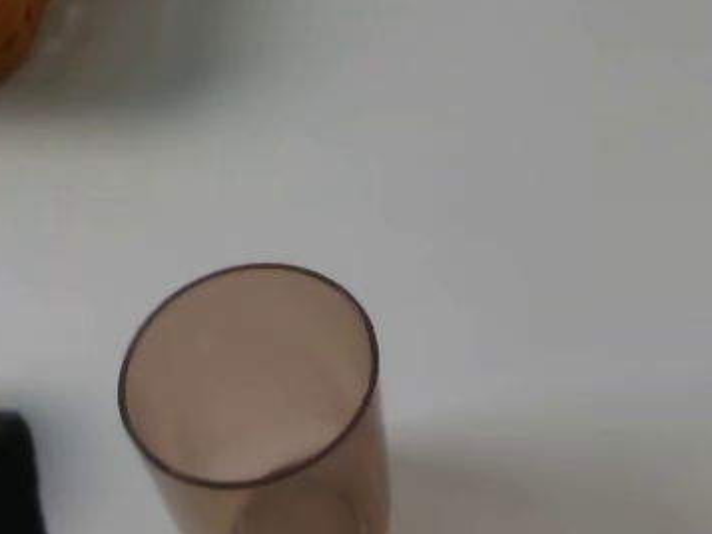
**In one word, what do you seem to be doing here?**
Grasping

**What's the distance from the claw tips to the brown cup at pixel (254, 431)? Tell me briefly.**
Roughly 0.302 m.

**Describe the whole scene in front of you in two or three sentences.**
You are looking down at a plain, whitish surface with a translucent brown cup near the bottom of the view. An orange-brown item is partly visible in the top left corner, and something black pokes in at the lower left edge. The right side of the surface is bare apart from a soft shadow.

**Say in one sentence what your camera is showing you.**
A see-through brownish cup stands on a pale surface, with parts of an orange-brown object and a dark object showing at the left edge.

